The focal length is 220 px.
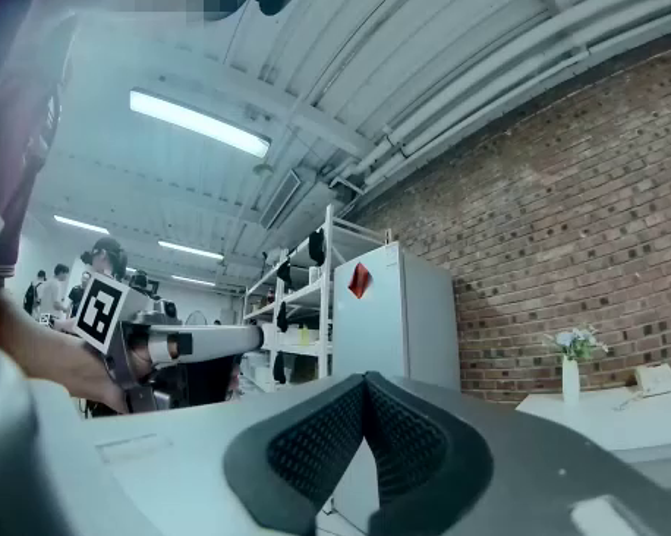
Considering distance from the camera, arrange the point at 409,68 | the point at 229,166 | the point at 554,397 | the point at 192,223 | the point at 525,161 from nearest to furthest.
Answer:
the point at 554,397
the point at 525,161
the point at 409,68
the point at 229,166
the point at 192,223

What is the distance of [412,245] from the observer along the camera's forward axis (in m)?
1.664

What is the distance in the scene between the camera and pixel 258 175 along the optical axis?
1890 mm

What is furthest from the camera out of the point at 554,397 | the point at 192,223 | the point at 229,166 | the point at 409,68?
the point at 192,223

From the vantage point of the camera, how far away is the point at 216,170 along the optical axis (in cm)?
238.9

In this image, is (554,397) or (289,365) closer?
(554,397)

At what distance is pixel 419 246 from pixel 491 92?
118.4 centimetres

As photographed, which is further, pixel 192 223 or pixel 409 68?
pixel 192 223

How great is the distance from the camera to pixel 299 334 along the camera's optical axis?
5.885 feet

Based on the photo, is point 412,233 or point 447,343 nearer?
point 447,343

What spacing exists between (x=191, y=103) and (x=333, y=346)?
2.291 meters

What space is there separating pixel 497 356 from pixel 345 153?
216.4cm

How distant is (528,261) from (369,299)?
0.876 metres

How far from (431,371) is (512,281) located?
65.7 centimetres

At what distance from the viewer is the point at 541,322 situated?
0.790 m

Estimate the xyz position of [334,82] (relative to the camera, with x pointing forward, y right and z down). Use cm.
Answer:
(142.7, -5.0, -143.1)

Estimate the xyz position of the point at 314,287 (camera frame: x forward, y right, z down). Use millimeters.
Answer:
(1482, -144, 132)

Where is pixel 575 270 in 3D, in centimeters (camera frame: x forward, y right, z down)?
(68.5, 112.0, 0.8)

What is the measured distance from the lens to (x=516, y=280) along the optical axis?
0.944m

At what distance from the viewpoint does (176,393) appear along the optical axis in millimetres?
197

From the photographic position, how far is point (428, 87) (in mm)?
1336

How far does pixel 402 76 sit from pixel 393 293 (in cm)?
161.4

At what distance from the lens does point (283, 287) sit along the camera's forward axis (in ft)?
7.140
